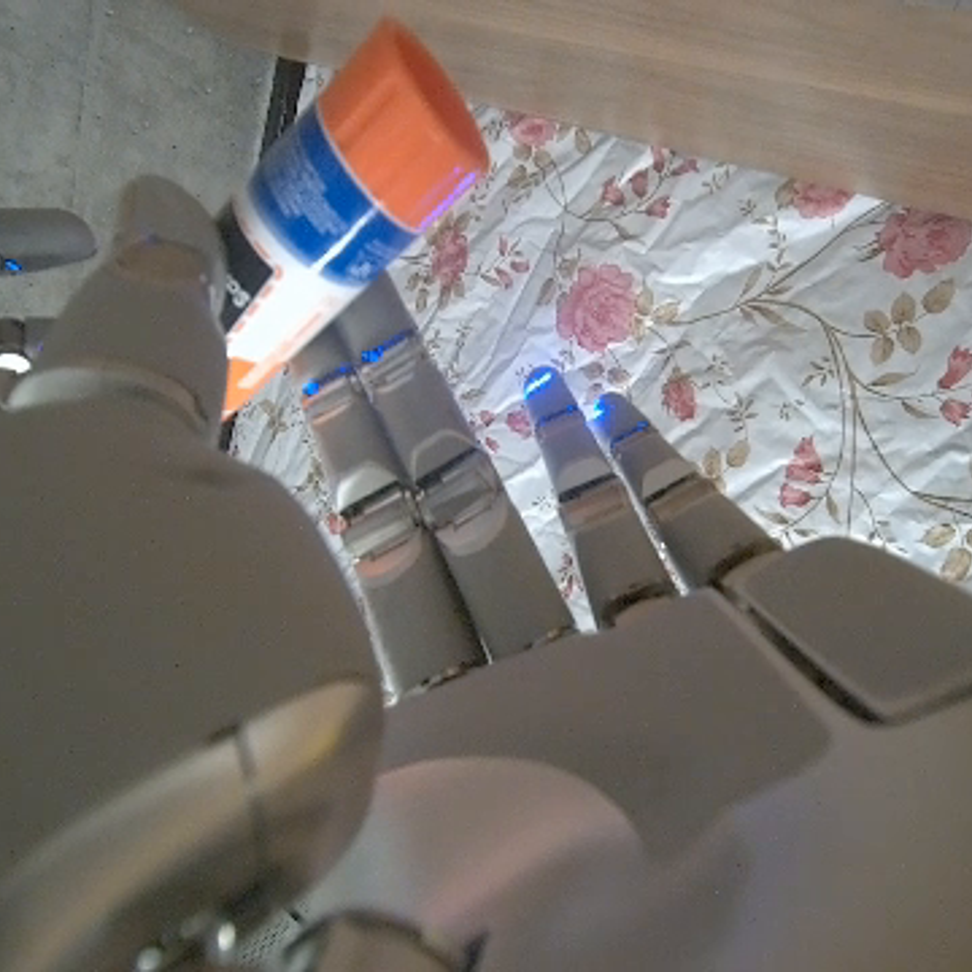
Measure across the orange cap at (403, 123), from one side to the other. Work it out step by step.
True span ≈ 2.1 cm
Edge pixels: (352, 169), (449, 83)
Span in the image = √((449 − 352)² + (169 − 83)²) = 130 px
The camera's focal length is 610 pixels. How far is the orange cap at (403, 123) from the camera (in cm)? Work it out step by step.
Depth = focal length × true span / span in the image = 610 × 2.1 / 130 = 9.9 cm
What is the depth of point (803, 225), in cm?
50.5
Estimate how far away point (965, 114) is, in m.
0.318
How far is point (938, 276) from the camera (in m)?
0.459
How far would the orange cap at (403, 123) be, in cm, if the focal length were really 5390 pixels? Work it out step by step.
Depth = focal length × true span / span in the image = 5390 × 2.1 / 130 = 87.1 cm
